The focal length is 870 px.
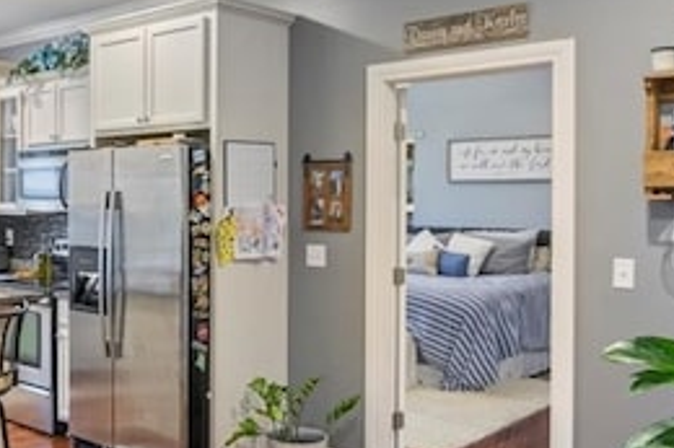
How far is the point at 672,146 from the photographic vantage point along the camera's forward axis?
3.61 m

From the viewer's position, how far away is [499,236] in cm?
811

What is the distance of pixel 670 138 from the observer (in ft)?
11.9

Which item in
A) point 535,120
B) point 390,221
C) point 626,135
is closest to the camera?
point 626,135

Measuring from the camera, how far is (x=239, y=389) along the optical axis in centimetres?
438

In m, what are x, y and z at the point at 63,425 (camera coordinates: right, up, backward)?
(-1.67, -1.25, -5.09)

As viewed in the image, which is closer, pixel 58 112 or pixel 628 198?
pixel 628 198

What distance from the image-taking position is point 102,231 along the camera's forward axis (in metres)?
4.49

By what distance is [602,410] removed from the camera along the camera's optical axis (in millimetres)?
3849

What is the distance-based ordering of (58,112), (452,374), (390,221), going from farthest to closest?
(452,374)
(58,112)
(390,221)

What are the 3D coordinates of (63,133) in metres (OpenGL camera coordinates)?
(-1.74, 0.58, -5.31)

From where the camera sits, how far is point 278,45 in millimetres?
4567

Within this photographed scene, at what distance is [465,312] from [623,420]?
8.38ft

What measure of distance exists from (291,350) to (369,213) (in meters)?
0.87

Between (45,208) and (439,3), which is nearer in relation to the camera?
(439,3)

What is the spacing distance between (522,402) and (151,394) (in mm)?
2886

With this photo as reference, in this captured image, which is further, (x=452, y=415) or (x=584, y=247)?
(x=452, y=415)

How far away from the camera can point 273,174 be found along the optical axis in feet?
14.9

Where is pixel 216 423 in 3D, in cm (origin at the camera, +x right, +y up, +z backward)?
(-60, -99, -425)

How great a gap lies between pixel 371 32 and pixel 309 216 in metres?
0.98

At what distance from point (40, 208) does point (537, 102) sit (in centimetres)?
468

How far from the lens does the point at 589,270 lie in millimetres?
3854

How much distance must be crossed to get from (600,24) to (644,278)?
3.39ft
